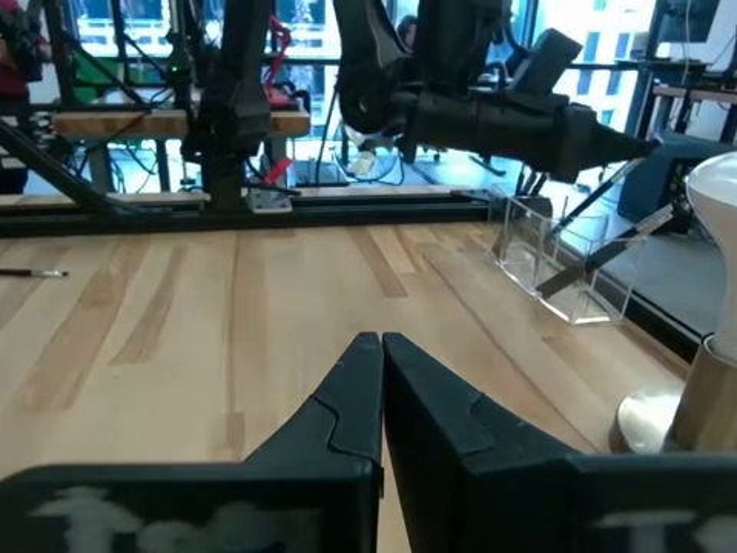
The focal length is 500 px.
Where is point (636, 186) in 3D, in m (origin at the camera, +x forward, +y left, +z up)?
(3.243, -1.692, 0.570)

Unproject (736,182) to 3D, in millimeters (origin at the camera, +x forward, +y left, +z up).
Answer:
(229, -163, 42)

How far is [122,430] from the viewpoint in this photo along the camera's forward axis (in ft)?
0.978

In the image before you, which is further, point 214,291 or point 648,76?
point 648,76

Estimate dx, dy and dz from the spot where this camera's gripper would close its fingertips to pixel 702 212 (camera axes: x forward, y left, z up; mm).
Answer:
(129, -150, 47)

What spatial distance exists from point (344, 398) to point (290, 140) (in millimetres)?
1686

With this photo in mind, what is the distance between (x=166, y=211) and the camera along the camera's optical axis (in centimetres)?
61.1

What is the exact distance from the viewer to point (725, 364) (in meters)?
0.259

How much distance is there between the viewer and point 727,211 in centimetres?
22.2

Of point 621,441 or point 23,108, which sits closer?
point 621,441

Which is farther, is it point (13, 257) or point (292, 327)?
point (13, 257)

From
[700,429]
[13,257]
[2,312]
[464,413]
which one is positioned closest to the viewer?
[464,413]

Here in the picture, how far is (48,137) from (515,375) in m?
1.689

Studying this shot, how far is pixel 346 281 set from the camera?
50.1 cm

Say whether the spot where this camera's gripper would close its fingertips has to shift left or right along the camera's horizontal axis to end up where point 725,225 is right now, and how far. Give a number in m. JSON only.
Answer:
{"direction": "right", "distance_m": 0.153}

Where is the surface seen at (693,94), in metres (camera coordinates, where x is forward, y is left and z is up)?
(3.245, -2.051, 1.153)

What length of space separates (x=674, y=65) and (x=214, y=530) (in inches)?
170.19

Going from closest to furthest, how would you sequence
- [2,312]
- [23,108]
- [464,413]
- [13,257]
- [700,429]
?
[464,413] < [700,429] < [2,312] < [13,257] < [23,108]

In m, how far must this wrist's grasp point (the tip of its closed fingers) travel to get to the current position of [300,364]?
0.272

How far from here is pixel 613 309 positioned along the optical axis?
45.4 cm

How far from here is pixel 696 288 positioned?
2461 mm

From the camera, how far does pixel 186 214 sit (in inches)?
24.07

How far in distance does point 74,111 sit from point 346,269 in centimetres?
141.9

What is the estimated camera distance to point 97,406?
12.46 inches

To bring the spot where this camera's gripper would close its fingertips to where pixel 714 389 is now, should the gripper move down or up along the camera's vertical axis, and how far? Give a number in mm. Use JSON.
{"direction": "down", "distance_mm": 41}

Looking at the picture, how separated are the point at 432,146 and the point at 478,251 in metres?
0.169

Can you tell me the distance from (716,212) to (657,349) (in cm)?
21.9
